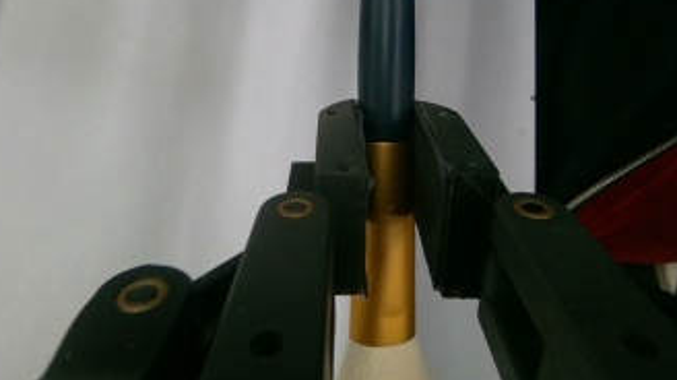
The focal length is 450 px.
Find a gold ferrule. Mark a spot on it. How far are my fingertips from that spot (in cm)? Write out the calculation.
Where the fingertips would meet: pixel (378, 166), depth ≈ 11.4 cm
Gold ferrule: pixel (380, 314), depth ≈ 9.2 cm
Ahead = object depth - fingertip depth = 9.2 - 11.4 = -2.2 cm
Right of the fingertips ≈ -0.1 cm
Down from the fingertips ≈ 2.9 cm
Total distance = √(ahead² + right² + down²) = √((-2.2)² + (-0.1)² + 2.9²) = 3.6 cm
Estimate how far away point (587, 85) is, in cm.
23.4
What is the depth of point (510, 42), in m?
0.235
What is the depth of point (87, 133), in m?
0.203
